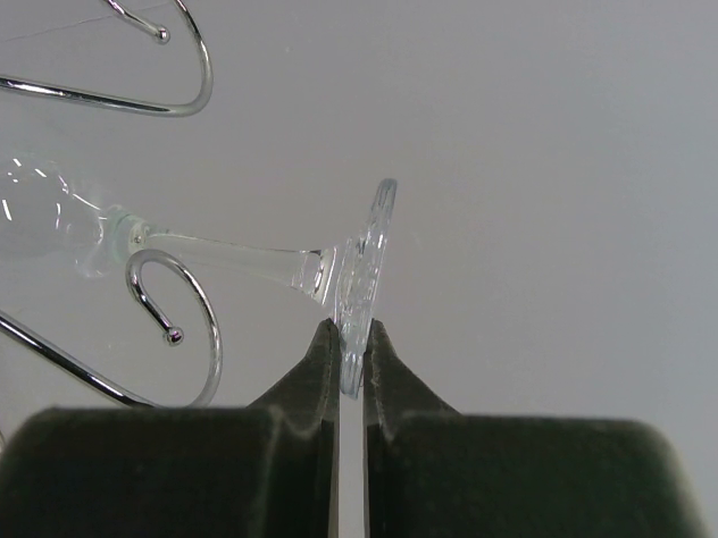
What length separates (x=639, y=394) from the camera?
34.1cm

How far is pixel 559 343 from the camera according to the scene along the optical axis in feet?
1.112

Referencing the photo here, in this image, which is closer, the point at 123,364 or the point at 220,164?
the point at 220,164

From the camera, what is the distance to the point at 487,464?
0.032m

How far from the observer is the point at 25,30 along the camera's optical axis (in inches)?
13.06

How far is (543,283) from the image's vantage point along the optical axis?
0.330 meters

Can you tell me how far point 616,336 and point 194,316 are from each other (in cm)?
33.1

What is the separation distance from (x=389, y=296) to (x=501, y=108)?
0.156m

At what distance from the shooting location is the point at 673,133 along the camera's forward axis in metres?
0.294

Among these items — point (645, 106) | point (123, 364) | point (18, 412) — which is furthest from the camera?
point (18, 412)

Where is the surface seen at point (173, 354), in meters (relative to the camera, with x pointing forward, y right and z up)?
(0.382, -0.160, -0.074)

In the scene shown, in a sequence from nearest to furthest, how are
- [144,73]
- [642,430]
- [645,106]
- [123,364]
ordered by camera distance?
[642,430] < [645,106] < [144,73] < [123,364]

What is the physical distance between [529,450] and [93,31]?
40.6 cm

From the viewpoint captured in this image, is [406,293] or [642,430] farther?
[406,293]

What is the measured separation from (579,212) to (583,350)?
0.346 ft

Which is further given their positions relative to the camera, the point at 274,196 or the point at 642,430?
the point at 274,196

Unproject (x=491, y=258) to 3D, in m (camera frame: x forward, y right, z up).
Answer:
(0.330, 0.098, 0.008)

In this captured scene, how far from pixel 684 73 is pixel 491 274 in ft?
0.581

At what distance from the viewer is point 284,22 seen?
30.9 centimetres

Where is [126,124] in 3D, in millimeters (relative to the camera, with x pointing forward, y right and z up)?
(338, -177, 111)

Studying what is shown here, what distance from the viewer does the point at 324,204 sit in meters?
0.335

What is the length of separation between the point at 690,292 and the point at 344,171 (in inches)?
10.38

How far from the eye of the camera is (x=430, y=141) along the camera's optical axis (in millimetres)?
315
